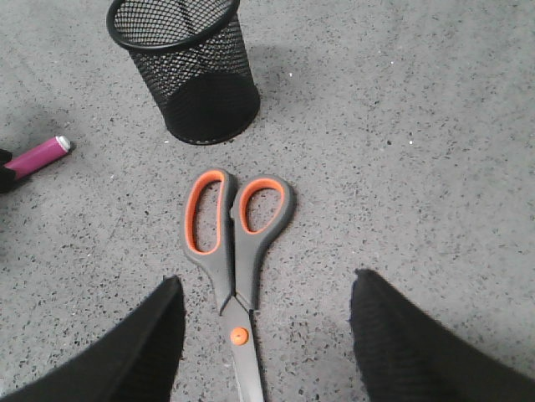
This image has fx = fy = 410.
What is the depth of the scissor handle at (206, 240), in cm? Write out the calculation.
True size ~ 3.3 cm
Edges: (183, 240), (232, 241)
Size in the image = sqrt((232 - 183)**2 + (241 - 240)**2) = 49 px
Distance from the camera = focal length * true size / size in the image = 410 * 3.3 / 49 = 27.6 cm
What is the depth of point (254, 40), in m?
0.39
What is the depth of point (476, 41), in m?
0.34
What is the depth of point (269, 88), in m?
0.35
